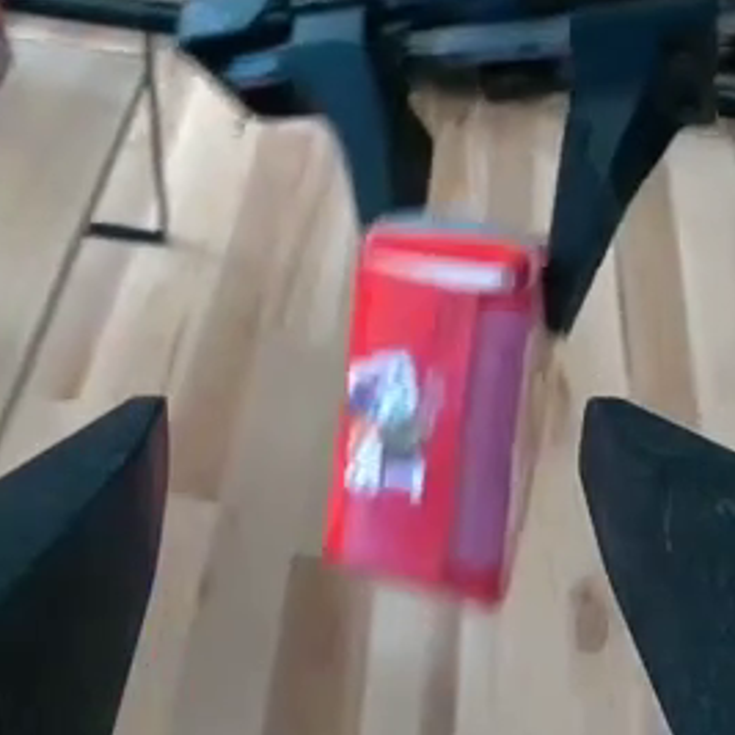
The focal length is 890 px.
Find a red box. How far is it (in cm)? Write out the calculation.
Pixel: (450, 301)
Edge pixels: (417, 582), (462, 227)
Size in pixels = sqrt((462 - 417)^2 + (582 - 227)^2) = 358 px
Real size ≈ 7.3 cm
Distance from the camera = focal length * real size / size in pixels = 890 * 7.3 / 358 = 18.1 cm
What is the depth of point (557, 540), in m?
0.472
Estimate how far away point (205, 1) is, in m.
0.261
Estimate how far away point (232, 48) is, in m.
0.260
